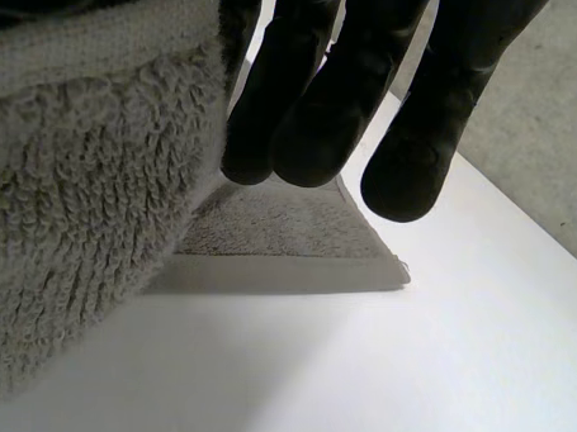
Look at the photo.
Length of the straight line joining the surface at (561, 354) and the surface at (576, 237) in centimetres? Round it.
Approx. 26 centimeters.

The surface at (576, 237) vs the surface at (289, 317), which is nearer the lens?
The surface at (289, 317).

What's the depth of the surface at (80, 407) in this frame in centimetres? Round it.
Approx. 16 centimeters.

